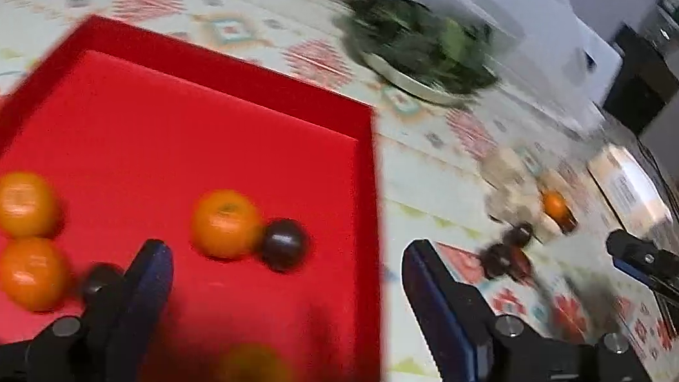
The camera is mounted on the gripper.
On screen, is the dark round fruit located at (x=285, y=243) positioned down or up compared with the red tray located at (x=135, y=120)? Down.
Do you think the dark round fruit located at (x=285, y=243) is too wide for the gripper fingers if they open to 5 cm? No.
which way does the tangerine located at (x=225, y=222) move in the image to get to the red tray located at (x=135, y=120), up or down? Up.
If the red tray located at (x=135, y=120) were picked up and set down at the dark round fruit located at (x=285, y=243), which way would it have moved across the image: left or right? Right.
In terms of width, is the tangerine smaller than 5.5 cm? Yes.
